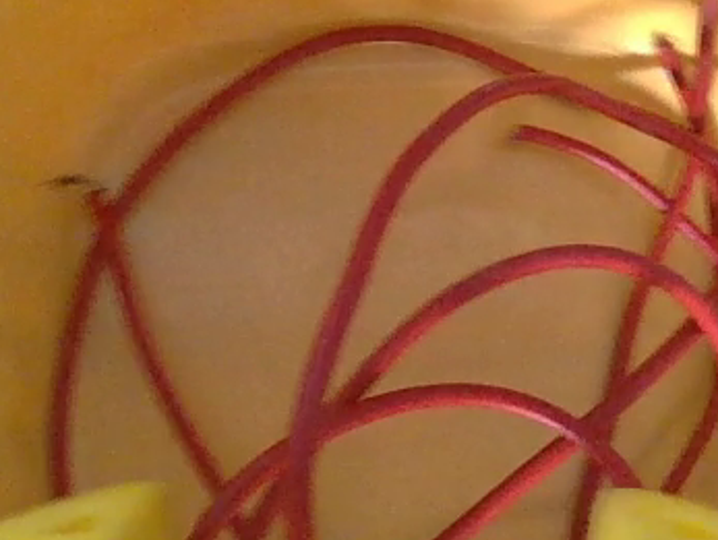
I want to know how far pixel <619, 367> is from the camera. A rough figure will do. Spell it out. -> Sixteen centimetres
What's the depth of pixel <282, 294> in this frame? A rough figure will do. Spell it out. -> Fifteen centimetres
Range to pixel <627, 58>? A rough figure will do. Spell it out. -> Sixteen centimetres
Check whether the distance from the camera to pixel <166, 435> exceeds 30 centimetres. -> Nope
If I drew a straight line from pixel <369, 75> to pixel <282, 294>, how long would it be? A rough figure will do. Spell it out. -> Five centimetres
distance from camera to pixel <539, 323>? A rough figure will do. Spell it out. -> Sixteen centimetres
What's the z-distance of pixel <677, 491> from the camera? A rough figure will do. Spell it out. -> Sixteen centimetres
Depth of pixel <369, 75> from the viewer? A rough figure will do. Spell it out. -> Sixteen centimetres
